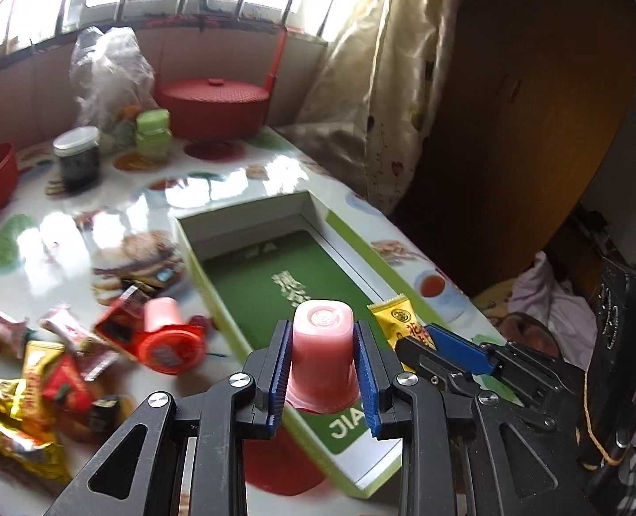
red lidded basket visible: yes
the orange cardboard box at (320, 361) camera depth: not in view
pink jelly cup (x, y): (322, 356)
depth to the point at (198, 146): 37.7 cm
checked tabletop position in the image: no checked tabletop in this image
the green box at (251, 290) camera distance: 22.0 cm
